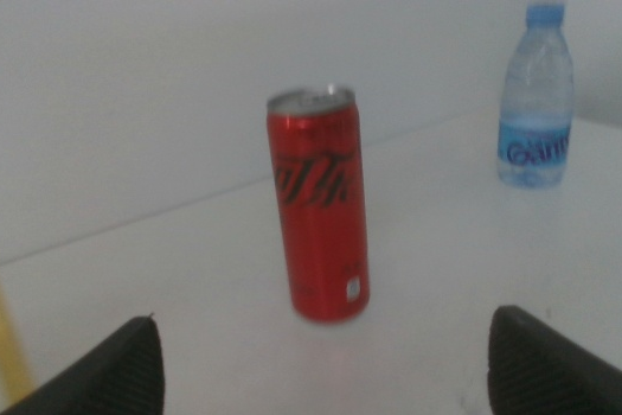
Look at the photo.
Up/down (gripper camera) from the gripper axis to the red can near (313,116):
Up.
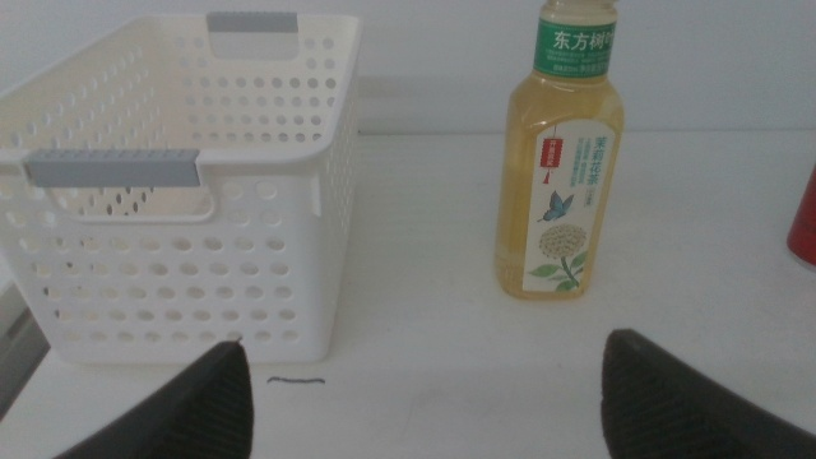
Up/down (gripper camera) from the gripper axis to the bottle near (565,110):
Up.
